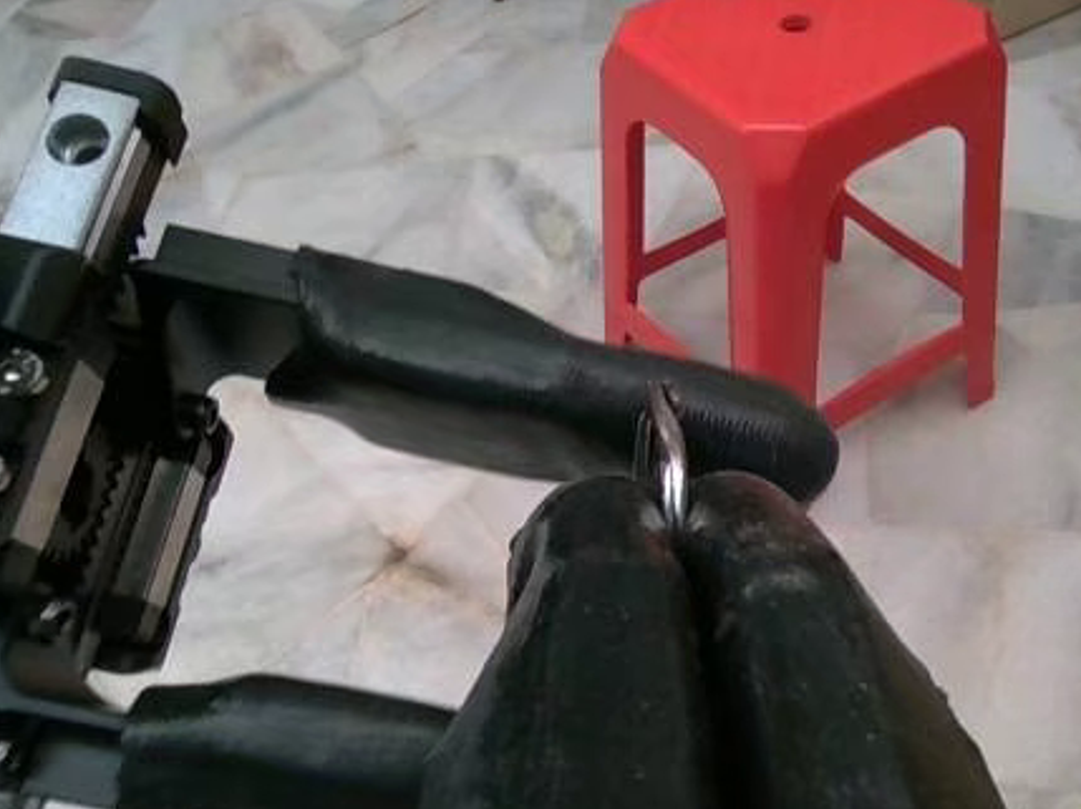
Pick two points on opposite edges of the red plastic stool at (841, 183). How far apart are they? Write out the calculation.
True size ~ 36.6 cm
Edge pixels: (603, 183), (999, 183)
Size in pixels = 999 - 603 = 396 px
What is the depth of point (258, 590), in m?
1.05
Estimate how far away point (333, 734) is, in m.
0.11
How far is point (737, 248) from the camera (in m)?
0.83
